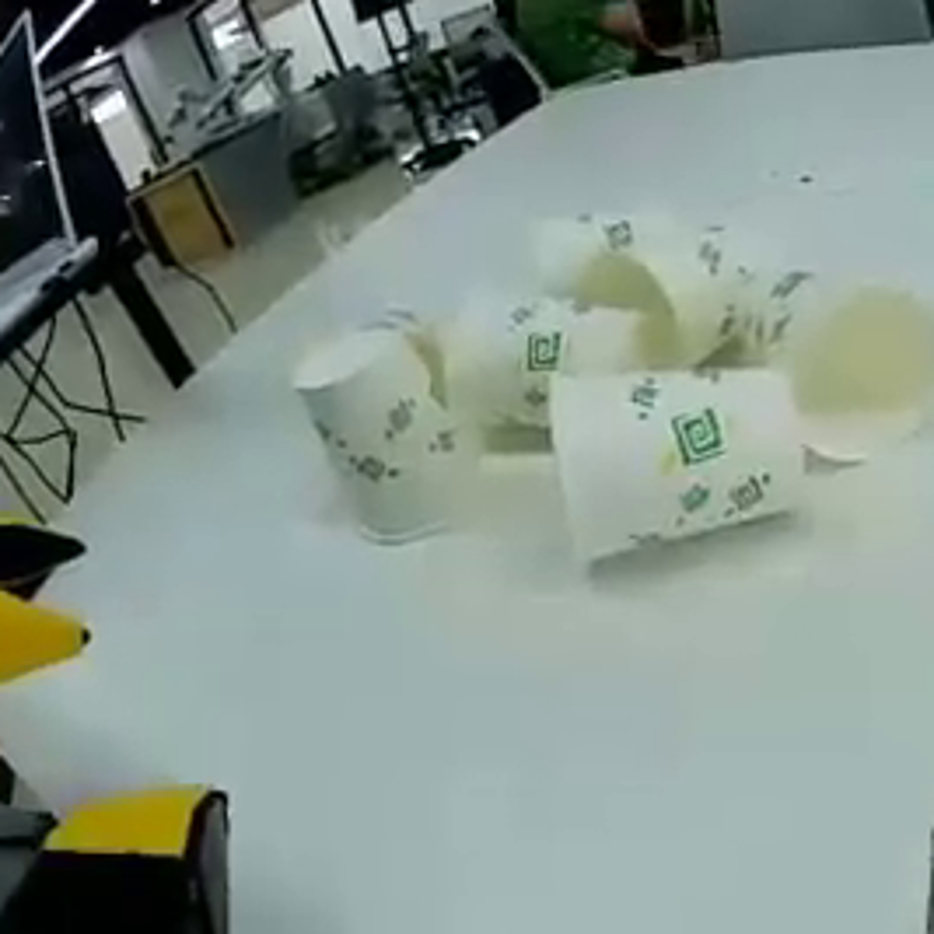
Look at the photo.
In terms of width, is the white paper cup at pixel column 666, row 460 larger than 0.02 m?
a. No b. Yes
b
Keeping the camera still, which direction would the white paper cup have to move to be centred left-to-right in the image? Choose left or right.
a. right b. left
b
